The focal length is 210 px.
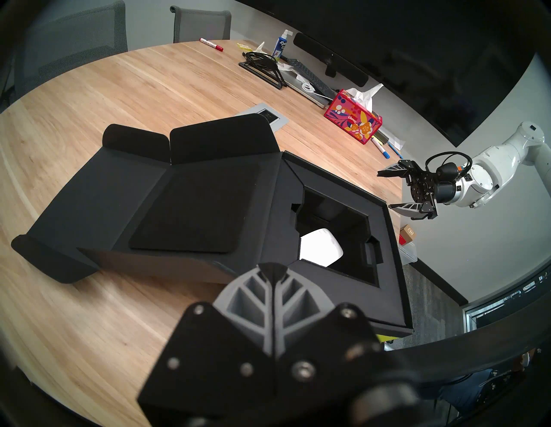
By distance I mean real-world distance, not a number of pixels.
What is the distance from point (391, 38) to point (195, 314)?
1304mm

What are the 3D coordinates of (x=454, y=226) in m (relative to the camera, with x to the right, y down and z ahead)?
(1.339, 0.105, 1.382)

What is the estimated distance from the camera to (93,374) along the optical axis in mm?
183

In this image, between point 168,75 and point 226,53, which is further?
point 226,53

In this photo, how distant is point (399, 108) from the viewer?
1096 mm

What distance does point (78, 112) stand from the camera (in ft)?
1.24

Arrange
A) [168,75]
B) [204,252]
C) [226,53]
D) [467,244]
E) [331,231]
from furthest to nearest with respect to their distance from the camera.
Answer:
[467,244]
[226,53]
[168,75]
[331,231]
[204,252]

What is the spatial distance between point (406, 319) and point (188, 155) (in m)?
0.41

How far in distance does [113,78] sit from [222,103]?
1.067ft

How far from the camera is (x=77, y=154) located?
330 mm

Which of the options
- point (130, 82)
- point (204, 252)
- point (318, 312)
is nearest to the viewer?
point (318, 312)

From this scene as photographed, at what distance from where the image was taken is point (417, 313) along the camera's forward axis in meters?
1.49

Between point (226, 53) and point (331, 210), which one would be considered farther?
point (226, 53)

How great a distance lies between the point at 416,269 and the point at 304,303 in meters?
2.19

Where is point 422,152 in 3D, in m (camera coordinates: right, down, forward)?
(0.910, -0.363, 1.185)

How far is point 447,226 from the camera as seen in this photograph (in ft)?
4.63

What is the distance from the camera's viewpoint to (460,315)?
5.584 ft

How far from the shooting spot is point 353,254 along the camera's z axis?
32.3 cm

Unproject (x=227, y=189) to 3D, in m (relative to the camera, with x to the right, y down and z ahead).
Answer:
(-0.063, -0.031, 0.281)

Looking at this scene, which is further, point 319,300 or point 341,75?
point 341,75

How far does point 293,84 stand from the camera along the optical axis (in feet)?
3.08

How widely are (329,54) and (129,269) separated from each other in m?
1.29

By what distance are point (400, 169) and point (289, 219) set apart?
356 mm
